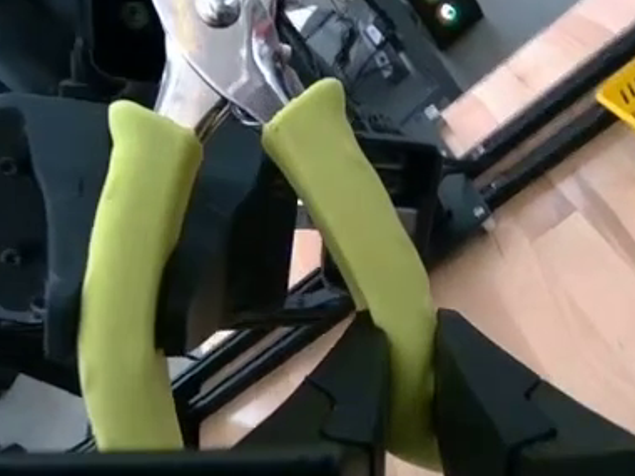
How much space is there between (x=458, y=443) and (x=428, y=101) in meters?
2.04

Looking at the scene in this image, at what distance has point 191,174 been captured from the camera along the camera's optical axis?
0.10 meters

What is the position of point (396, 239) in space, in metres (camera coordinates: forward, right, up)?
(0.099, 0.015, 0.000)

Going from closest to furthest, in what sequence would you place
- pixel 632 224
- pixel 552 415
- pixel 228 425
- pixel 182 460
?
pixel 182 460
pixel 552 415
pixel 632 224
pixel 228 425

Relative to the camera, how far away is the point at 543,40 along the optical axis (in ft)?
1.98

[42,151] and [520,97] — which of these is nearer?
[42,151]

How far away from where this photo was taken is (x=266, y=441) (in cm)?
5.9

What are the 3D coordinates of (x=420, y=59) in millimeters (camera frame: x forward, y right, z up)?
(2006, 386, 667)

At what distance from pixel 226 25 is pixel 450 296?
383 mm

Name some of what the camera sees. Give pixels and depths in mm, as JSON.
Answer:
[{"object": "yellow-green handle", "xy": [366, 273], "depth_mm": 98}]

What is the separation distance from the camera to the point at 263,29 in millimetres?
156

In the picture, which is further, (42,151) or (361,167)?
(42,151)

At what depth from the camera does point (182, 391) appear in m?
0.65

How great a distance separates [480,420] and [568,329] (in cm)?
36.8

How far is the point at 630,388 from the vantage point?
0.34 m

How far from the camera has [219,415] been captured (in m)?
0.63

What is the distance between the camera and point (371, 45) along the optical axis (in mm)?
2481

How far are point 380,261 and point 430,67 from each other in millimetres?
2054
